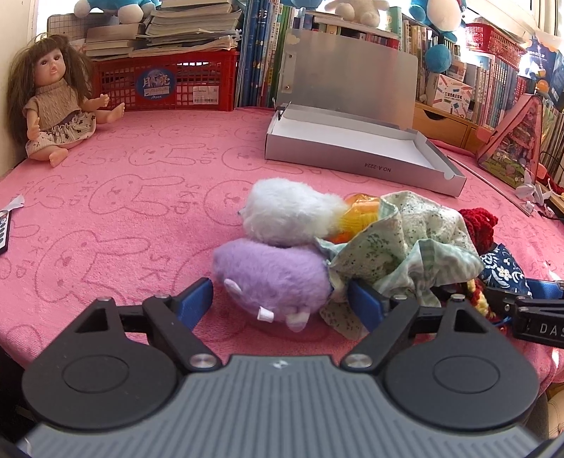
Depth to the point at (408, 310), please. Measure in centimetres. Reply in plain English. Along the camera's viewing axis, the point at (408, 310) is 8.5 cm out.
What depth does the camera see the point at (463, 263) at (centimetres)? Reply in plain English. Seen from the camera, the point at (463, 263) lies at a depth of 13.2 cm.
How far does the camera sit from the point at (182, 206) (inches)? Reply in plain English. In this image, the depth of the point at (182, 206) is roughly 9.4 in.
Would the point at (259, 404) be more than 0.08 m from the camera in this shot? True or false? False.
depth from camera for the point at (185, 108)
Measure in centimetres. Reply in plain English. The point at (185, 108) is at a depth of 53.3 cm.
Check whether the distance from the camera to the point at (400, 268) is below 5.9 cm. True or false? False.
